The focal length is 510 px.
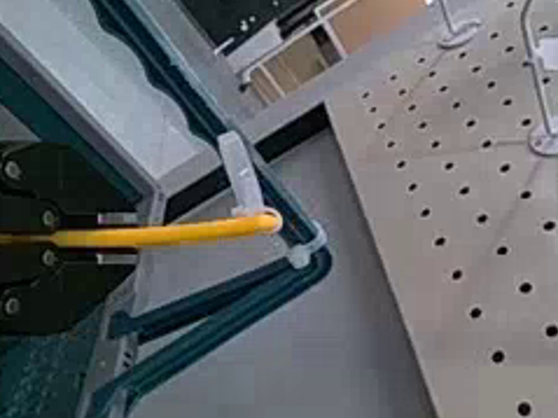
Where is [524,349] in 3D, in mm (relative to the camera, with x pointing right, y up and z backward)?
(119, -68, -230)

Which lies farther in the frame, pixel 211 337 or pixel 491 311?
pixel 491 311

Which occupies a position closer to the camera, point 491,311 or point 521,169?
point 491,311

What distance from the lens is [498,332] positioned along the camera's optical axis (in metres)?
0.24

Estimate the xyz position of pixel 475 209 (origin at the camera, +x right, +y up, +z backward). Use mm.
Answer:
(122, 0, -303)

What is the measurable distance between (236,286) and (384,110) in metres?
0.26

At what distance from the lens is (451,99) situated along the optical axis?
1.263 ft

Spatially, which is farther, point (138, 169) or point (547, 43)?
point (138, 169)

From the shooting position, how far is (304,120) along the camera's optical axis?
1.689ft

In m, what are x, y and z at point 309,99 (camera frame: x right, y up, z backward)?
(0.036, 0.123, -0.577)

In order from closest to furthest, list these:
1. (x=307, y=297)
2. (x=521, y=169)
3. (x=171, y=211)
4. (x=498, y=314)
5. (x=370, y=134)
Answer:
(x=498, y=314) < (x=521, y=169) < (x=307, y=297) < (x=370, y=134) < (x=171, y=211)

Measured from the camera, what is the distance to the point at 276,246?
44.0 centimetres

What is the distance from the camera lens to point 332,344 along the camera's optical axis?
13.24 inches

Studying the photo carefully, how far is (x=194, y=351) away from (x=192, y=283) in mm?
264

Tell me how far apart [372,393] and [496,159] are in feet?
0.56

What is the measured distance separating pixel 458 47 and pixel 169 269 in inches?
13.50

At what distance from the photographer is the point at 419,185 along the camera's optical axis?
0.35 meters

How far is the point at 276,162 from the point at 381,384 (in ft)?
0.94

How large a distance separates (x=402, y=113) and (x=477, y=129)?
0.08 m

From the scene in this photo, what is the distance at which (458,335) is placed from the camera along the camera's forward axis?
10.08 inches

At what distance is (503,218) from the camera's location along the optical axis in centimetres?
28.6

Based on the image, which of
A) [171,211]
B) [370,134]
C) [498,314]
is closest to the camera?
[498,314]

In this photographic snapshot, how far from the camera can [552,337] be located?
0.23m
